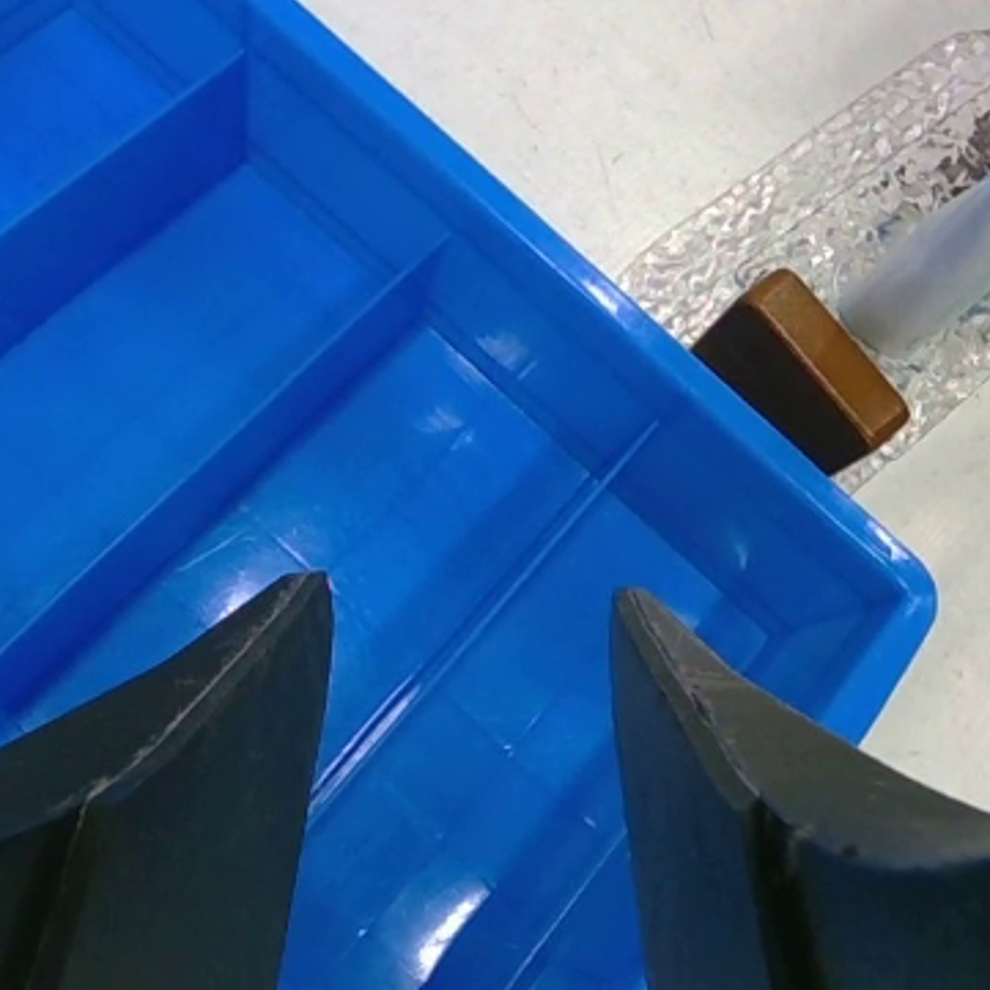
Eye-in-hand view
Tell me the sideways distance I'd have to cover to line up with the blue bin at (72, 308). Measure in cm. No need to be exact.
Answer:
13 to the left
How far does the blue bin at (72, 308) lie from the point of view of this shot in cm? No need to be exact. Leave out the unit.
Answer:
34
